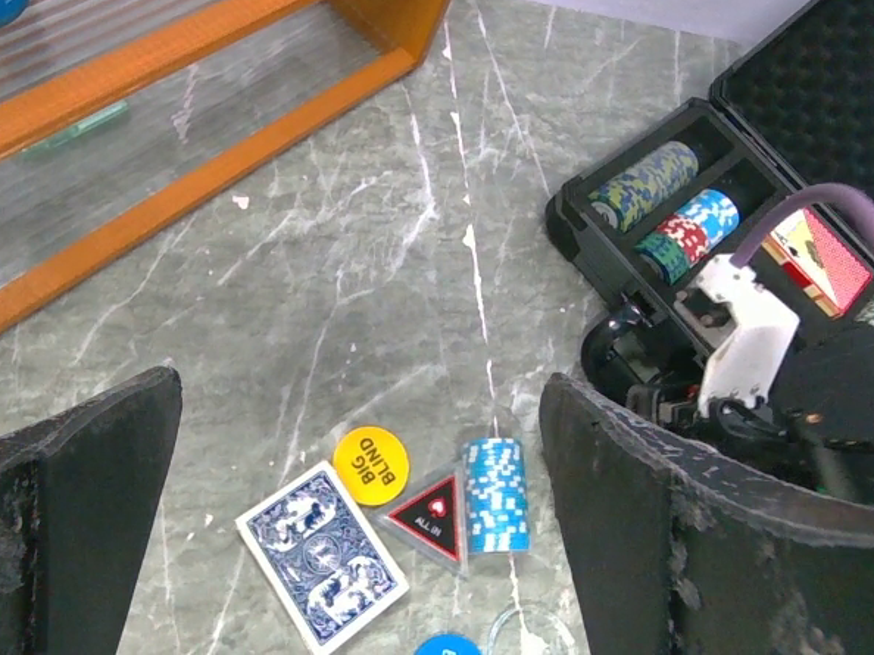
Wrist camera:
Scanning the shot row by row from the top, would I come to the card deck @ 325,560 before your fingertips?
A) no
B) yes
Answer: A
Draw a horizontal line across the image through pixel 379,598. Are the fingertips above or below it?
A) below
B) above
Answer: B
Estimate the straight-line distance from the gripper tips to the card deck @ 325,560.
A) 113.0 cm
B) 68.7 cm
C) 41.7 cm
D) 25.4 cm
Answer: D
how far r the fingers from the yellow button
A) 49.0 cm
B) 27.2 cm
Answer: B
